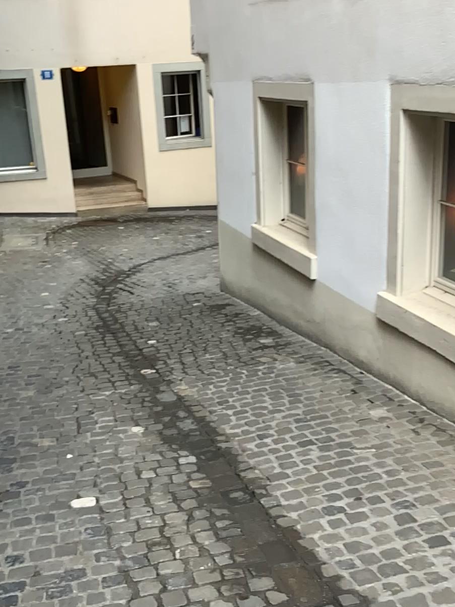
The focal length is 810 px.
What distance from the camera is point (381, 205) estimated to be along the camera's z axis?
15.5ft

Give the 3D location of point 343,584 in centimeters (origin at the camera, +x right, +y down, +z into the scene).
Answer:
(40, 97, 277)

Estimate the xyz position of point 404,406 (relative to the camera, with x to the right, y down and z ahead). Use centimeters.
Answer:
(97, 56, 442)

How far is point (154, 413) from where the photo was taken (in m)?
4.59

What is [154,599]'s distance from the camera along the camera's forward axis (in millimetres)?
2748

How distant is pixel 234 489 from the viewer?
3.58m

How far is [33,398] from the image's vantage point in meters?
4.91

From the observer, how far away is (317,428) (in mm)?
4207

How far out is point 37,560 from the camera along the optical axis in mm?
3057

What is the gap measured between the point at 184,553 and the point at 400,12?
2972 millimetres

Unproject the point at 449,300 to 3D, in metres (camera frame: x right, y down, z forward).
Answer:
(1.22, -0.02, 4.42)

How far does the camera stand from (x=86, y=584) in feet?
9.42

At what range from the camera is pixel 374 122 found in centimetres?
470
